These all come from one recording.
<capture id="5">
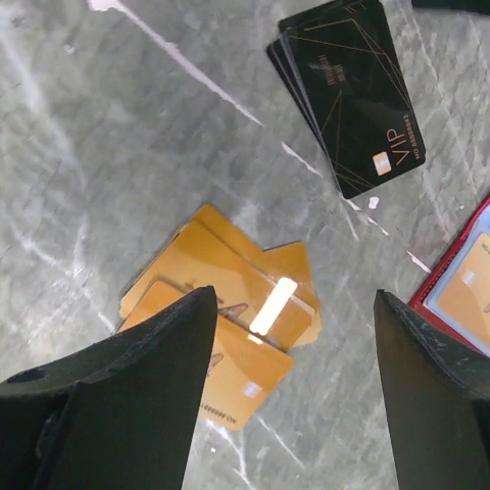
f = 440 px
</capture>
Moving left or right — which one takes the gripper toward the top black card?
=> Right
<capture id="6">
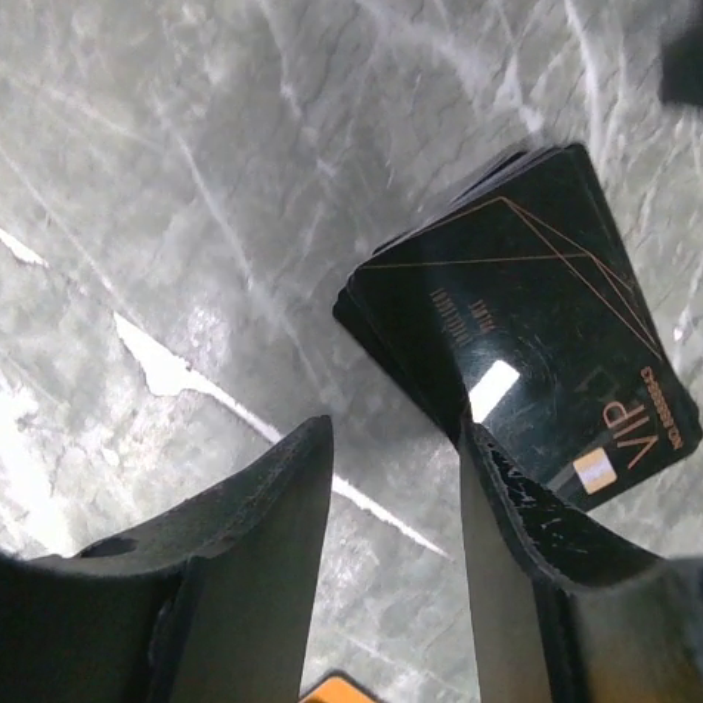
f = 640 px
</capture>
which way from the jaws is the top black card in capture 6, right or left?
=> Right
